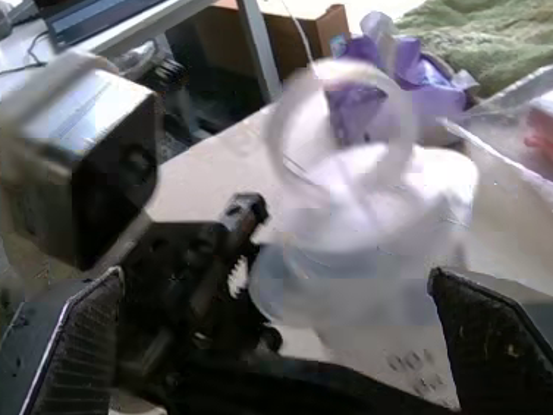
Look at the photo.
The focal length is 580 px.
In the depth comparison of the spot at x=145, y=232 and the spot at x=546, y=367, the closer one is the spot at x=546, y=367.
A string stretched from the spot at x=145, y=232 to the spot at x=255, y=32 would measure 1.349 metres.
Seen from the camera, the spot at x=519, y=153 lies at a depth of 0.444 metres.
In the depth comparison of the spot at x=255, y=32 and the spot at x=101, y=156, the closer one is the spot at x=101, y=156.
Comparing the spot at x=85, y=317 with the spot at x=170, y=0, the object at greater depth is the spot at x=170, y=0.
